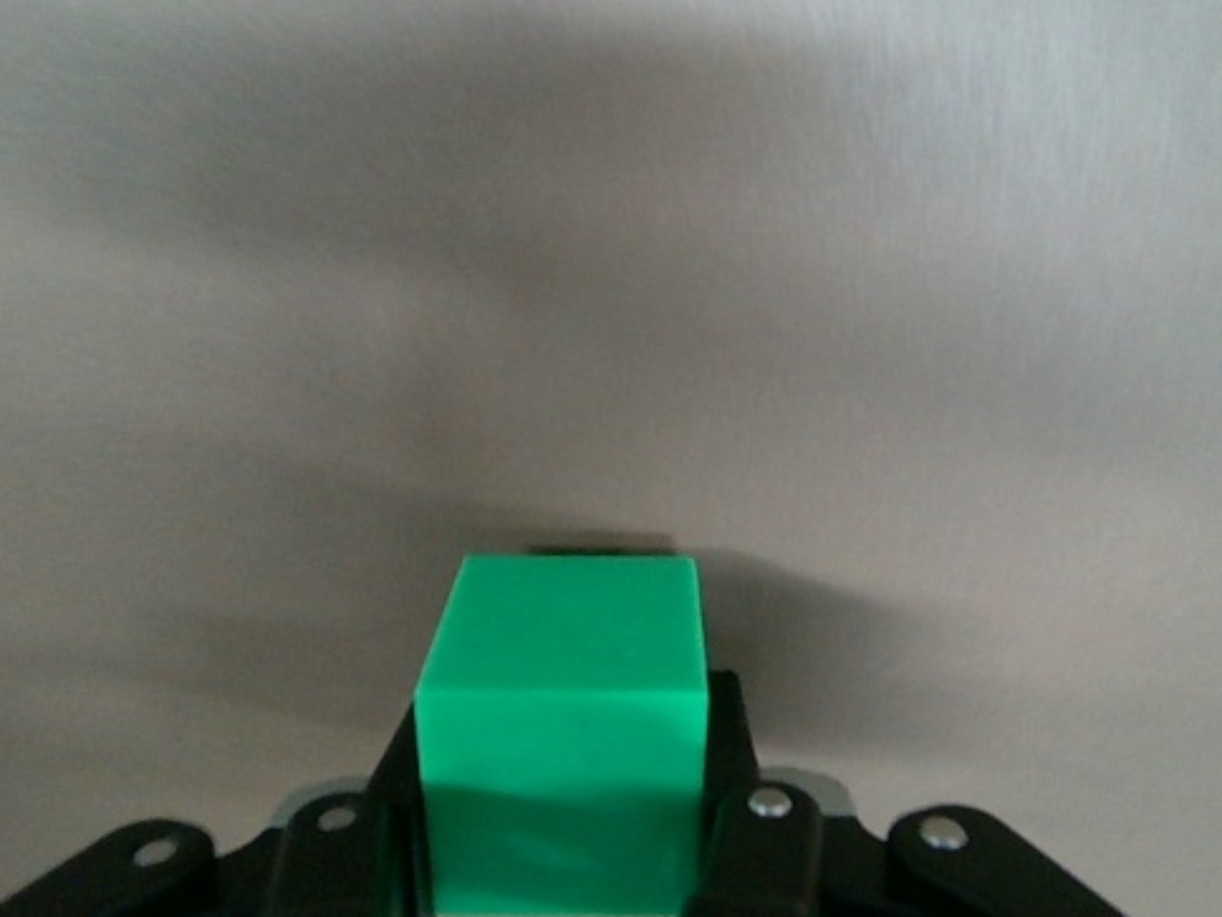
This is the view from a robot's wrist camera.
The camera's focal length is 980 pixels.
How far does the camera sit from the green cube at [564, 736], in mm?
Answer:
Estimated at 120 mm.
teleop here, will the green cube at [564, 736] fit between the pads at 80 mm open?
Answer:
yes
